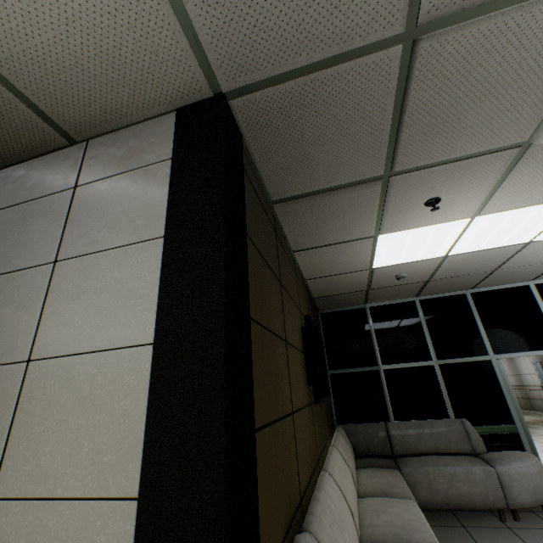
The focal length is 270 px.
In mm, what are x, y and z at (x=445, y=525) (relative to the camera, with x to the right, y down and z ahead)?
(2248, 3292, 3518)

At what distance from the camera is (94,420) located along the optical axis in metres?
1.01

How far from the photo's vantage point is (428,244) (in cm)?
342

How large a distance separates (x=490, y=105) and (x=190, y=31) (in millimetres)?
1812

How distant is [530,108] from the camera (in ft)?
5.72

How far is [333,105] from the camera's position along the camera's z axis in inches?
64.1

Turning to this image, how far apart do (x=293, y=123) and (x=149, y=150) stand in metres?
0.88

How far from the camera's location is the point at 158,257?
1.22 meters

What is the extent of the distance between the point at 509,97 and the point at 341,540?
2.84 m

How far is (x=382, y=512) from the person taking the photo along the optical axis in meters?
2.52

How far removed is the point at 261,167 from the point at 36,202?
4.74ft

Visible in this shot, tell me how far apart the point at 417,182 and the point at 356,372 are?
162 inches

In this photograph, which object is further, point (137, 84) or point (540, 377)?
point (540, 377)

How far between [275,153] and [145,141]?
33.0 inches

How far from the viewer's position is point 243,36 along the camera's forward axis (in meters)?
1.28

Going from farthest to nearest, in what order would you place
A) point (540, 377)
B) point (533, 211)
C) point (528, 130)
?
point (540, 377), point (533, 211), point (528, 130)

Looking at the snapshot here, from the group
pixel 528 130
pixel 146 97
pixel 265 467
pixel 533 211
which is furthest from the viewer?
pixel 533 211

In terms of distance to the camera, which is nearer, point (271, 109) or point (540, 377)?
point (271, 109)

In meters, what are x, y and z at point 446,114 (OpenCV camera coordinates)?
(1.13, -1.01, 1.74)

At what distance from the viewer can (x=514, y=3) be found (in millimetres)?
1254

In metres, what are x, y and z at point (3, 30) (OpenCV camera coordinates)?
(-1.18, -1.06, 1.20)

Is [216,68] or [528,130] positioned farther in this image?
[528,130]

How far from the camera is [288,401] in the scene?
6.15ft
